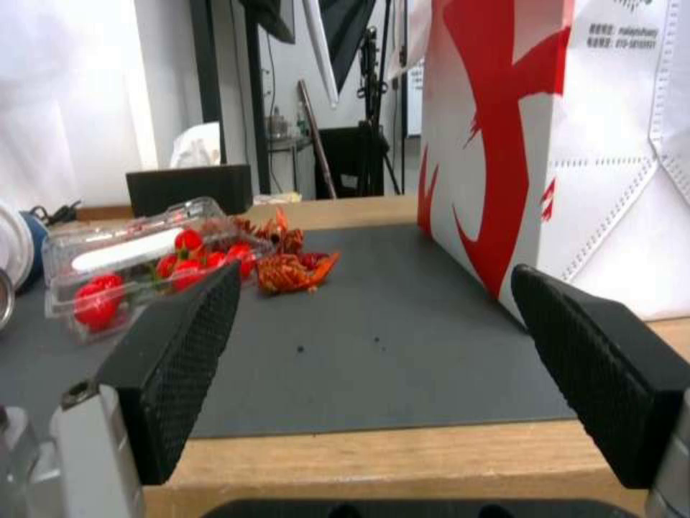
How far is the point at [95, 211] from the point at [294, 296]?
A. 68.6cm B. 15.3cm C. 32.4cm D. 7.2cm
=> A
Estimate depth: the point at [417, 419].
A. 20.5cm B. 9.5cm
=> A
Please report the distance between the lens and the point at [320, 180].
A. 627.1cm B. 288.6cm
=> B
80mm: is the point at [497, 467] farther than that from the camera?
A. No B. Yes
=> B
